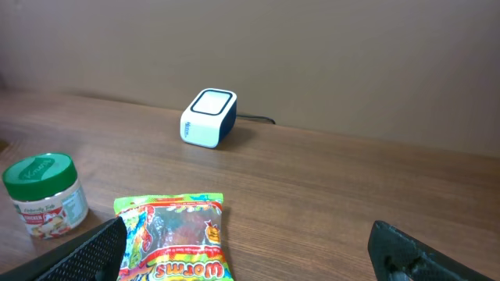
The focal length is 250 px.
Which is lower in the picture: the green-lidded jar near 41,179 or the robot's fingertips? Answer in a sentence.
The robot's fingertips are lower in the picture.
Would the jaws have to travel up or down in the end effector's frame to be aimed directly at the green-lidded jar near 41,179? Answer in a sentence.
In the gripper frame, the vertical direction toward the green-lidded jar near 41,179 is down.
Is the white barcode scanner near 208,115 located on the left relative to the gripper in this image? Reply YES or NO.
YES
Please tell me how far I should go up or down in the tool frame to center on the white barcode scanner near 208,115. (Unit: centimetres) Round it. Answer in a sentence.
The up/down offset of the white barcode scanner near 208,115 from the tool axis, in gripper coordinates, is 10 centimetres down.
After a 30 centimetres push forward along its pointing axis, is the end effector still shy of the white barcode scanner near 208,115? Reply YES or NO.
YES
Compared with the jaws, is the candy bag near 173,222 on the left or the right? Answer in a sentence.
With the gripper as reference, the candy bag near 173,222 sits to the left.
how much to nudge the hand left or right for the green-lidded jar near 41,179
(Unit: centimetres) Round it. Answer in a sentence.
Seen from the wrist camera, the green-lidded jar near 41,179 is offset from the fingertips by 22 centimetres left.
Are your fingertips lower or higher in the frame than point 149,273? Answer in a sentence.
In the frame, the fingertips appear higher than point 149,273.
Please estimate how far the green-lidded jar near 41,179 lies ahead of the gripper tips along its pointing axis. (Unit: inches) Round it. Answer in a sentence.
In the gripper's forward direction, the gap from the tips to the green-lidded jar near 41,179 measures 6 inches.
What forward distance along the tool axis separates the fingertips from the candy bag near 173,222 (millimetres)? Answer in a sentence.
Ignoring sideways offset, the candy bag near 173,222 is ahead of the fingertips along the gripper's pointing direction by 148 millimetres.
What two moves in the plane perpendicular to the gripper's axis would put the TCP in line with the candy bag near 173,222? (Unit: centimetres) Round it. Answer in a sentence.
The alignment correction needed for the candy bag near 173,222 in the gripper's frame is 9 centimetres left and 13 centimetres down.
